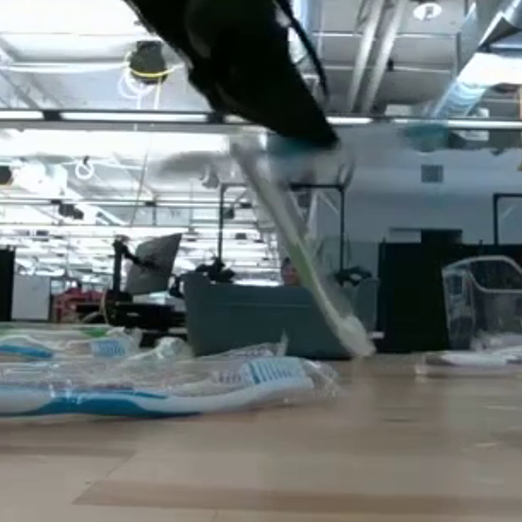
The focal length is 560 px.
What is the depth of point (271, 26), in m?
0.320
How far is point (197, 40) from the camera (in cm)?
26.5
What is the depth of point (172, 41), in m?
0.341
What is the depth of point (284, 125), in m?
0.347
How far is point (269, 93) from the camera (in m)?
0.343
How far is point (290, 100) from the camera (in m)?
0.345
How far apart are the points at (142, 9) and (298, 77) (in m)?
0.099
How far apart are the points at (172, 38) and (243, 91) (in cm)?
5.5
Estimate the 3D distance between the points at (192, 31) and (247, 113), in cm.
10.3
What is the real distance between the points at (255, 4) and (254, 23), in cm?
6.0
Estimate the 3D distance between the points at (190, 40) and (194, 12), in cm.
1.2
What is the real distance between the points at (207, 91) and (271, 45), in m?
0.100
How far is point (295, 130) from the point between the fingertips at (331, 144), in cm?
2.8
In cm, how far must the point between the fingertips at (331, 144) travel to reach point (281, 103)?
4.3
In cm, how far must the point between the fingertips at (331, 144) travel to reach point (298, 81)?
4.6
